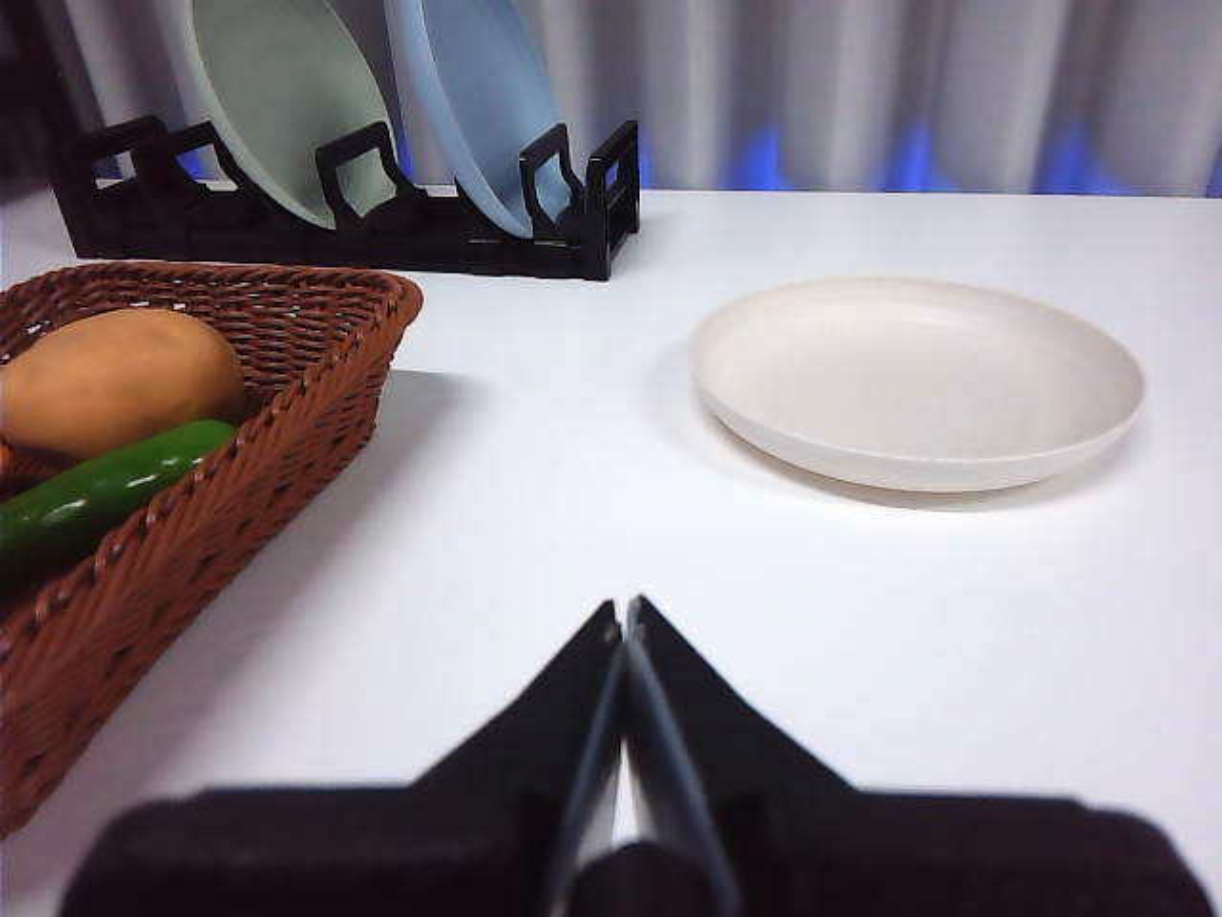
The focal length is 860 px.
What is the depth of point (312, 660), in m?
0.28
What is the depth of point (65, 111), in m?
0.84
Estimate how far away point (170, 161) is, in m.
0.66
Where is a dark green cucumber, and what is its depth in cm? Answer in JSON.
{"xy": [58, 520], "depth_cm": 28.5}
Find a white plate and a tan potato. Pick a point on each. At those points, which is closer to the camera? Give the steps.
White plate: pixel (884, 383), depth ≈ 42.6 cm
Tan potato: pixel (121, 377), depth ≈ 31.3 cm
Comparison: 31.3 < 42.6
Closer: tan potato
